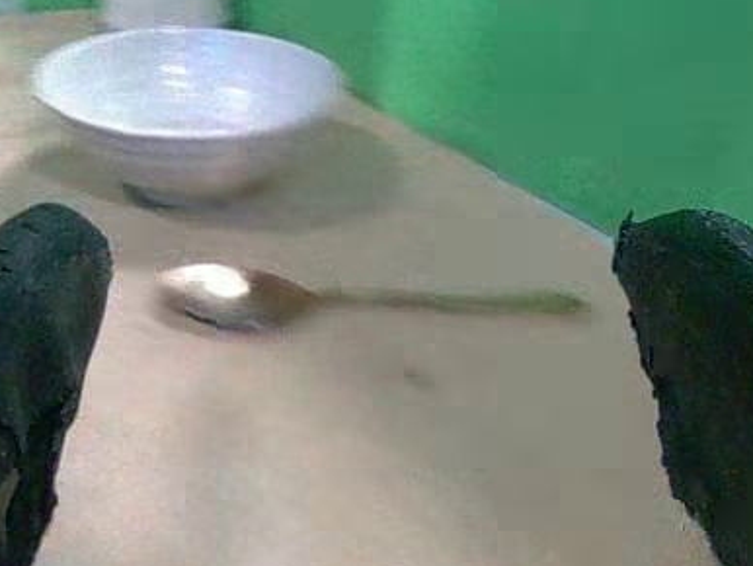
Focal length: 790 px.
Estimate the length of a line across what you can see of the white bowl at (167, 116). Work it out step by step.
Actual span ≈ 12.2 cm
Endpoints: (61, 116), (326, 116)
Span in pixels = 326 − 61 = 265 px
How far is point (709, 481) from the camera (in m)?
0.080
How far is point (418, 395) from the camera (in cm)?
29.6
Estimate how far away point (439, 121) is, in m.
0.503
